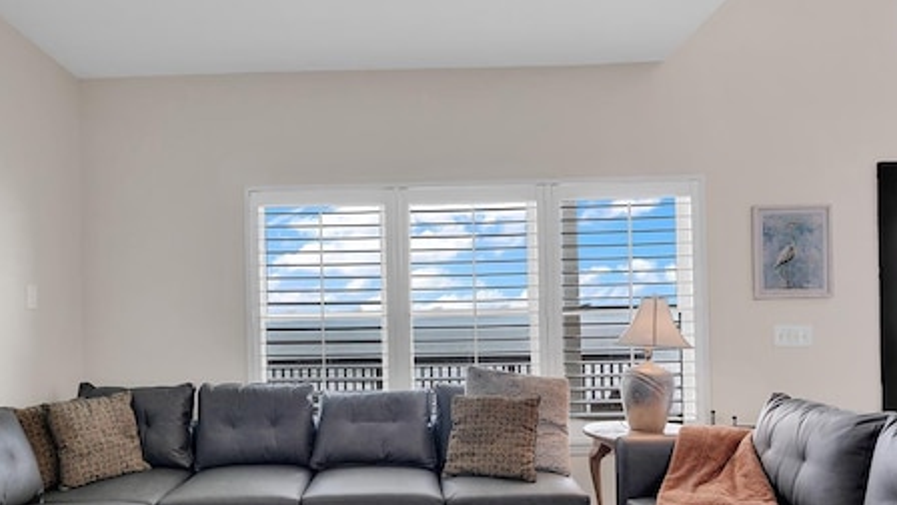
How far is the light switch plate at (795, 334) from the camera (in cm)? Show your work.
Edges: (773, 336), (813, 336)
True size ≈ 23.6 cm
Size in the image = 813 − 773 = 40 px
Focal length ≈ 610 px
Distance = focal length × true size ÷ size in the image = 610 × 23.6 ÷ 40 = 359.9 cm
